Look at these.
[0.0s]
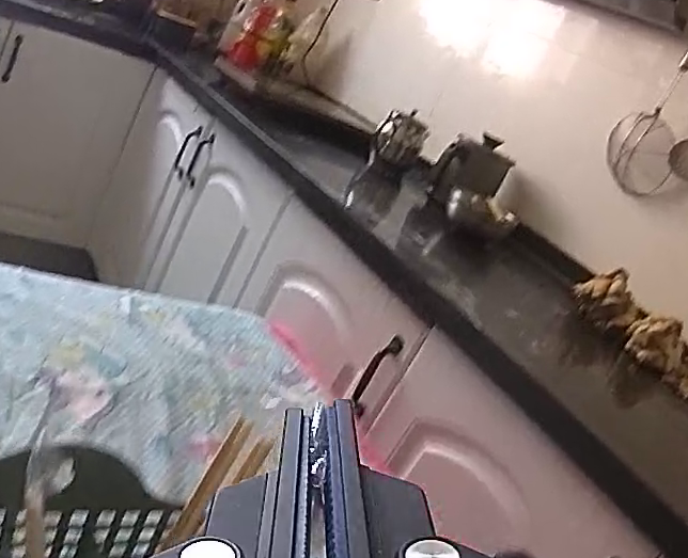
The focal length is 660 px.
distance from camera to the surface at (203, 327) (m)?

0.781 m

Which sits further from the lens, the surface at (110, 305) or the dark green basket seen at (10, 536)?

The surface at (110, 305)

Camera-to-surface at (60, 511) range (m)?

0.300 m

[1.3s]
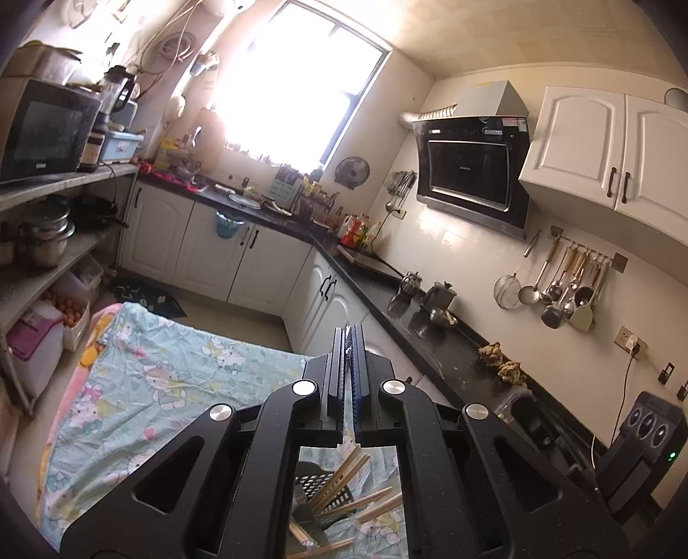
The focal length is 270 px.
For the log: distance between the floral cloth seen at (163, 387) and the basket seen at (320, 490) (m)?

0.359 m

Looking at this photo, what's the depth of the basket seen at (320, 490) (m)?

0.301 m

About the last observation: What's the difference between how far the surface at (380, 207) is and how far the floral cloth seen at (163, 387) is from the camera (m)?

1.837 m

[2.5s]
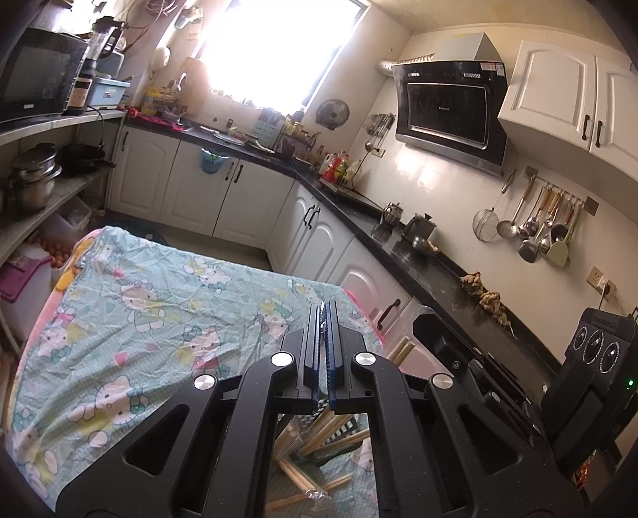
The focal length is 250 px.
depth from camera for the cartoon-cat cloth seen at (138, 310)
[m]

0.350 m

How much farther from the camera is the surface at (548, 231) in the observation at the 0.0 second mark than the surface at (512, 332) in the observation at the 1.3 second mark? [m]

0.316 m

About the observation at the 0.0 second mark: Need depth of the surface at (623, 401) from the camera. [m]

0.741 m

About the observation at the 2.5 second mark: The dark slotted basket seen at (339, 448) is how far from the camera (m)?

0.217 m

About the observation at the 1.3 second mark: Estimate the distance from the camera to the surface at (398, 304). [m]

1.183 m

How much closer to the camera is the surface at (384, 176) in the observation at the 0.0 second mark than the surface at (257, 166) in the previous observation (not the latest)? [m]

0.600 m

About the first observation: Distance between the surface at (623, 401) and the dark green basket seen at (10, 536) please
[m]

0.681 m

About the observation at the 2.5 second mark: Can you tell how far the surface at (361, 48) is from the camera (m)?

1.695 m

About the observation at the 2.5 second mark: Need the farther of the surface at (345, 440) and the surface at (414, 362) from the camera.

The surface at (414, 362)

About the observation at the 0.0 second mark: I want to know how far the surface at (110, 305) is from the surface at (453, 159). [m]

0.834 m

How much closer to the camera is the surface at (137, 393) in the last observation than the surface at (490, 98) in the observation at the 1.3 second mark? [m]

0.819 m

